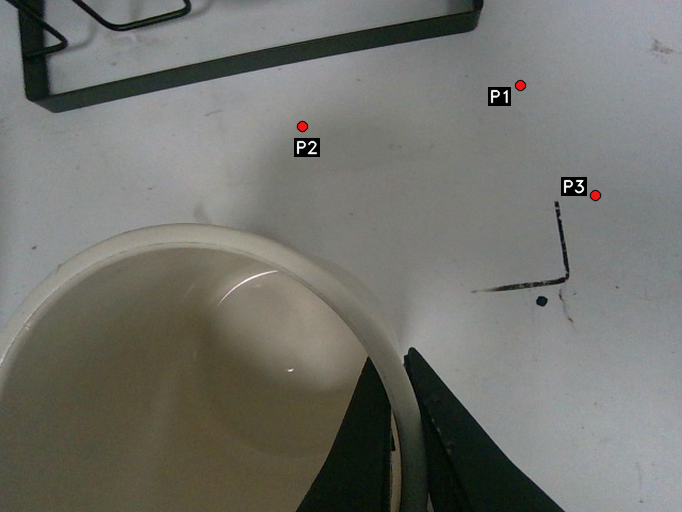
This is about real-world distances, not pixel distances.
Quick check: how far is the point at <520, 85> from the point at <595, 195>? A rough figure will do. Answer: 6 centimetres
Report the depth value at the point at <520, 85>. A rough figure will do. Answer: 19 centimetres
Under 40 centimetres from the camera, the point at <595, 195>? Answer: Yes
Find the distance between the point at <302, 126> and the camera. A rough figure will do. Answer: 20 centimetres
